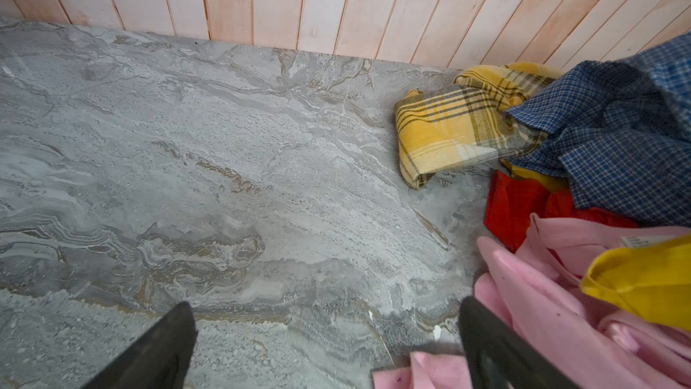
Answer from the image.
**Question:** The pink garment located at (530, 308) would end up on which side, right or left, if the picture were turned through 180°?
**Answer:** left

**Question:** With the camera turning rightward, would whatever is at the centre of the current view leave the shot earlier or later than the pink garment located at (530, 308)?
**Answer:** earlier

